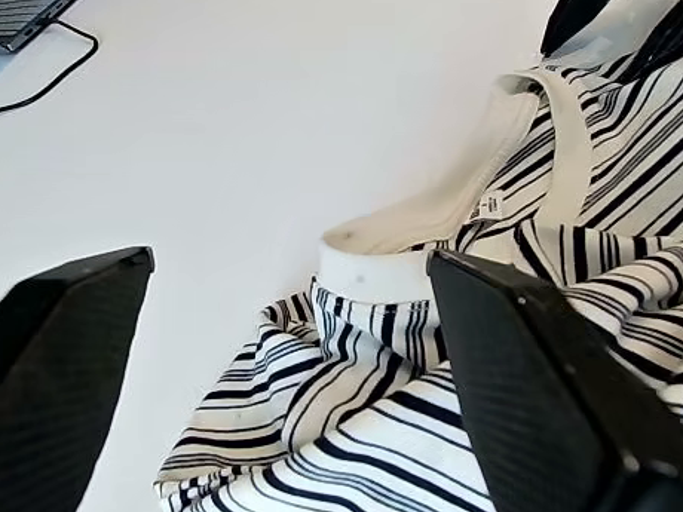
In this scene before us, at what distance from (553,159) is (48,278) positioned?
0.224m

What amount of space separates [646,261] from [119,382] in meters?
0.185

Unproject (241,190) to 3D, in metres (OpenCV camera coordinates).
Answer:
(-0.061, -0.039, 0.265)

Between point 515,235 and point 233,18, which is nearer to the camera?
point 515,235

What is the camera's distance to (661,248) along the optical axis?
0.186 meters

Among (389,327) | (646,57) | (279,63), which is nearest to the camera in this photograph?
(389,327)

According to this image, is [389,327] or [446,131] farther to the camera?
[446,131]

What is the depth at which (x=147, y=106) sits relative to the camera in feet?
1.122

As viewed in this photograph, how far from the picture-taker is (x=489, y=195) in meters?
0.223

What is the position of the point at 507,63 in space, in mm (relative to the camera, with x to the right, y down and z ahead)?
(98, -116, 275)

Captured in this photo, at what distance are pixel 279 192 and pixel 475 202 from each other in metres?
0.107

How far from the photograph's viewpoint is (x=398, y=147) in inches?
10.05

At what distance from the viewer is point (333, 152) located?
0.266 metres

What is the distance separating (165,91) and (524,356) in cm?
35.9

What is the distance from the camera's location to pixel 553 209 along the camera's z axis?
21.1cm

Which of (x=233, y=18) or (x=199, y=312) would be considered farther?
(x=233, y=18)

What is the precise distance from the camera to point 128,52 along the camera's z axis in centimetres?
40.3

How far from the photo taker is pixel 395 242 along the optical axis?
21.6 cm

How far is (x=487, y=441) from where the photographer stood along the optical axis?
0.258ft

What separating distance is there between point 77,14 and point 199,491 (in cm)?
55.7

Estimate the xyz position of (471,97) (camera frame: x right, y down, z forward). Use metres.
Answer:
(0.074, -0.092, 0.264)

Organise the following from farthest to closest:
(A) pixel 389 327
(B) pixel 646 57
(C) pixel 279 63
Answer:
1. (C) pixel 279 63
2. (B) pixel 646 57
3. (A) pixel 389 327

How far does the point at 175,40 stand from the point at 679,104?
37.4cm
